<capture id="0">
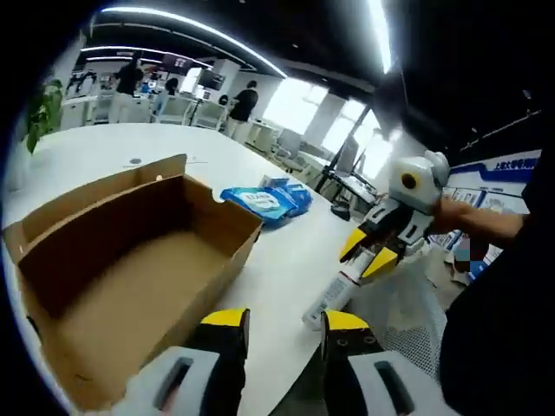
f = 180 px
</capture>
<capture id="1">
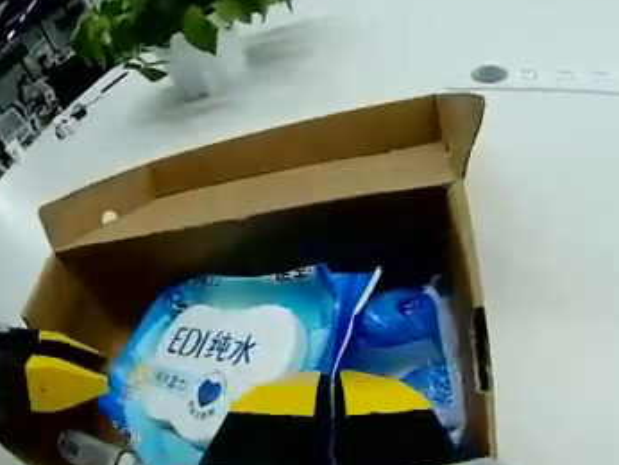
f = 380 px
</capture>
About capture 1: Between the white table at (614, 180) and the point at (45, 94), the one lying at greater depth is the point at (45, 94).
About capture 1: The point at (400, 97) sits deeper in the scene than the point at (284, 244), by 18 centimetres.
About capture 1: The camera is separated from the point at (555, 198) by 22 centimetres.
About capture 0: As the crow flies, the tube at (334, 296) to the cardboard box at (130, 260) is 27 centimetres.
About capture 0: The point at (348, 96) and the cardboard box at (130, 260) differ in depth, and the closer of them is the cardboard box at (130, 260).
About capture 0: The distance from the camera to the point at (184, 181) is 25 centimetres.
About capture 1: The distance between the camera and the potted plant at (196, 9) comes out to 43 centimetres.
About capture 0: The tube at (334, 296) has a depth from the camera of 20 centimetres.
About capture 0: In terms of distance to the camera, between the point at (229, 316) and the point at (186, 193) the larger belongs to the point at (186, 193).
